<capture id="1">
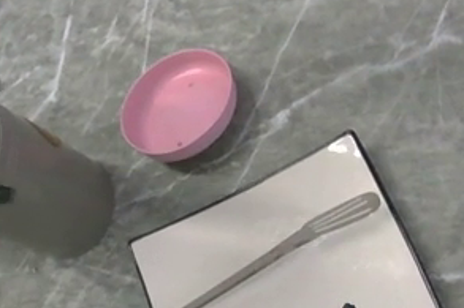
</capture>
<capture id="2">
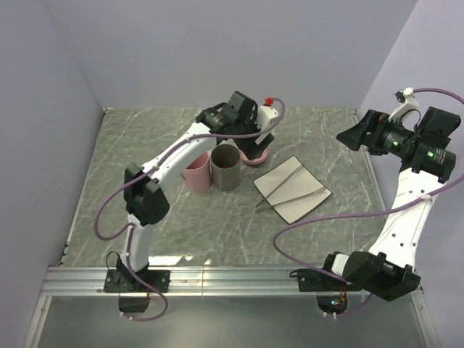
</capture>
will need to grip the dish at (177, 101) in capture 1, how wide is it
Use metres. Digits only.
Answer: 0.111
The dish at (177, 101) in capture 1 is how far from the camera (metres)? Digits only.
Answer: 0.585
